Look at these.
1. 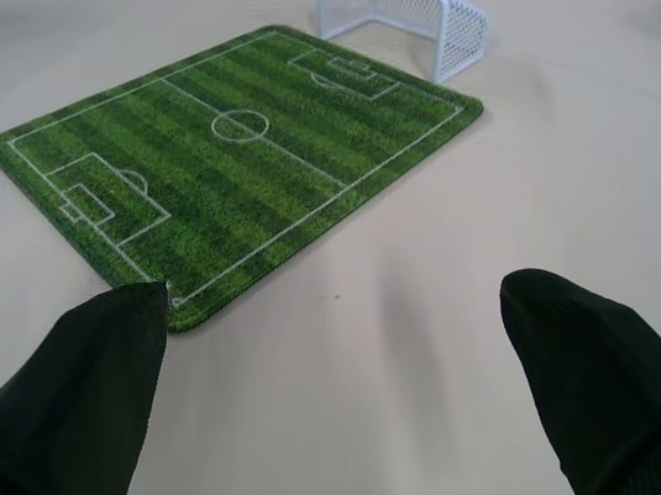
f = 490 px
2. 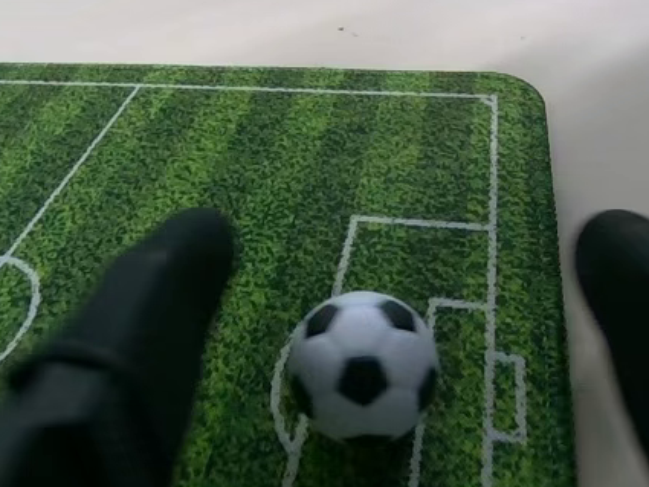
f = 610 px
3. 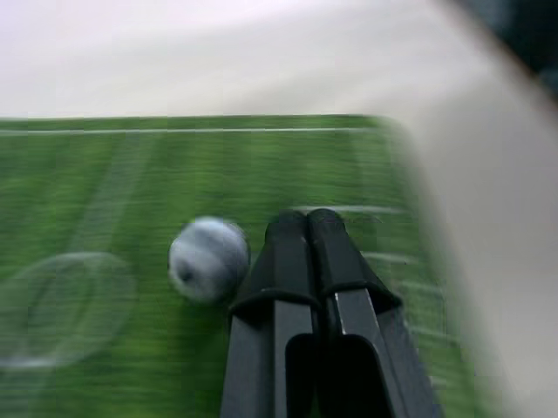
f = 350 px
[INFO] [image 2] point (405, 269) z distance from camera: 13.1 cm
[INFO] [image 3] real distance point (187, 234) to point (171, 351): 3.2 cm
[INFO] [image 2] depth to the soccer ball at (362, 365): 9.4 cm
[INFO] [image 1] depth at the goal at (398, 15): 39.2 cm
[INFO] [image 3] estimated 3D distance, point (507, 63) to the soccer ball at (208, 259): 22.7 cm
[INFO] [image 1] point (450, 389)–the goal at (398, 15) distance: 32.4 cm
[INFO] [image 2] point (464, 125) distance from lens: 16.3 cm
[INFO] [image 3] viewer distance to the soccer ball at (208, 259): 9.3 cm
